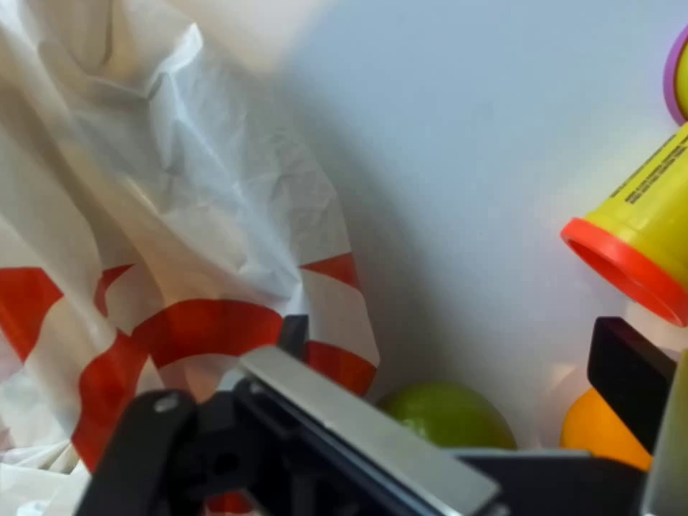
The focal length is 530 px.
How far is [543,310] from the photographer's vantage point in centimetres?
21.9

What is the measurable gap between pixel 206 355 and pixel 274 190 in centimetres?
7.5

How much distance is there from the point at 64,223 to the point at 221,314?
0.06 meters

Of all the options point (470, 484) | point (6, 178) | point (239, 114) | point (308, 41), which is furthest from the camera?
point (308, 41)

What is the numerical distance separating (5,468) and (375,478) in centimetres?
26.2

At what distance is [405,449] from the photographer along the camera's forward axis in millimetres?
84

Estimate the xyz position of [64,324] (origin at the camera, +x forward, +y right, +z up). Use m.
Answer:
(0.163, -0.086, -0.020)

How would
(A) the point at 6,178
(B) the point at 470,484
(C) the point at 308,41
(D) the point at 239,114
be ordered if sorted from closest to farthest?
1. (B) the point at 470,484
2. (A) the point at 6,178
3. (D) the point at 239,114
4. (C) the point at 308,41

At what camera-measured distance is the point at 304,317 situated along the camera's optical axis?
0.495 feet

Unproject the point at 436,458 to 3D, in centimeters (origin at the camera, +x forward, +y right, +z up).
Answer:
(8.1, 1.4, -3.1)

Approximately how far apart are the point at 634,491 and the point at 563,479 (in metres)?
0.01

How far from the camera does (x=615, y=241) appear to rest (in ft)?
0.54

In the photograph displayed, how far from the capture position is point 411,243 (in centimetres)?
21.8

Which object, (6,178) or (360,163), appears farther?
(360,163)

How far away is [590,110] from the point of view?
0.638 ft

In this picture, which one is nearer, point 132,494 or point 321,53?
point 132,494

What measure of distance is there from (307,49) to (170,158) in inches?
2.78

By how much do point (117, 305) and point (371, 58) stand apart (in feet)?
0.43

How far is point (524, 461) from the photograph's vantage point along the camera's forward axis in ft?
0.30

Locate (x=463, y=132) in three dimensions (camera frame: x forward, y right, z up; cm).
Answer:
(20.3, 4.6, 4.9)

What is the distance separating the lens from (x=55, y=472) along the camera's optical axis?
26.7 centimetres

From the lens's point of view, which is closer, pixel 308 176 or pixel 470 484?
pixel 470 484

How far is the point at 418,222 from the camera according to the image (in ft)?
0.71
